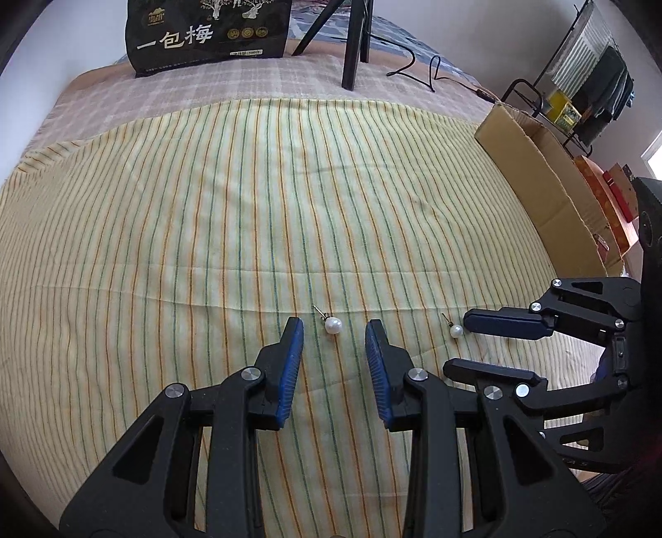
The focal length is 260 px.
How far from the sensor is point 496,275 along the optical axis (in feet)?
0.568

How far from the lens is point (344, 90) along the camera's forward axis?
0.833 ft

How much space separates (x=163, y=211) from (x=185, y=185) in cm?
2.4

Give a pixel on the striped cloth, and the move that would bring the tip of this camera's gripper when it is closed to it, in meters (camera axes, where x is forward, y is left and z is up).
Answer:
(289, 186), offset (0.033, 0.028, 0.085)

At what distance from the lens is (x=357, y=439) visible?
106mm

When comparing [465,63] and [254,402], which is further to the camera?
[465,63]

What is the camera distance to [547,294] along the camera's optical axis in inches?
4.63

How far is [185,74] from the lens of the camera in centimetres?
21.8

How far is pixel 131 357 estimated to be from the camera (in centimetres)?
9.5

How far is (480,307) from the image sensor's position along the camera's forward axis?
0.154 meters

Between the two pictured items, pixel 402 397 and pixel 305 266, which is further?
pixel 305 266

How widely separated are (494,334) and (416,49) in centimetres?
85.2

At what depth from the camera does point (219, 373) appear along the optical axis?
0.106m

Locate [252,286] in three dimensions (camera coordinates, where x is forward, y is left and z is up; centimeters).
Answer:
(12.8, 4.2, -1.3)

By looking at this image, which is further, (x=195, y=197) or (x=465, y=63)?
(x=465, y=63)

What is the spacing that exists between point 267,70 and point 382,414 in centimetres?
35.1

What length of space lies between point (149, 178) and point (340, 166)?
14.3 cm

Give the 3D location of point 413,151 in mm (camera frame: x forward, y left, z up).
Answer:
(215, -76, 102)
